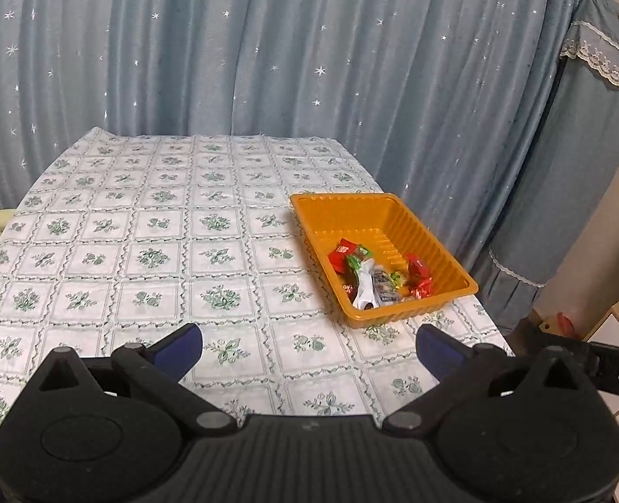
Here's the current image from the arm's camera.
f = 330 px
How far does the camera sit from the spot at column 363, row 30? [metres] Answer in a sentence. Measured from the camera, the spot at column 363, row 30 is 0.84 m away.
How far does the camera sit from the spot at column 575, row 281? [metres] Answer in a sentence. Measured from the camera, the spot at column 575, row 281 is 1.25 m away.
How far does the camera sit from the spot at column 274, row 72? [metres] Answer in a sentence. Measured from the camera, the spot at column 274, row 72 is 0.89 m away.
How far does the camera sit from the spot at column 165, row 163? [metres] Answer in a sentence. Measured from the camera, the spot at column 165, row 163 is 0.71 m away.
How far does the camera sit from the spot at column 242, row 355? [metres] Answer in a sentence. Measured from the camera, the spot at column 242, row 355 is 0.37 m away.
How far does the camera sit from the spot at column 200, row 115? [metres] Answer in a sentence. Measured from the camera, the spot at column 200, row 115 is 0.85 m away.
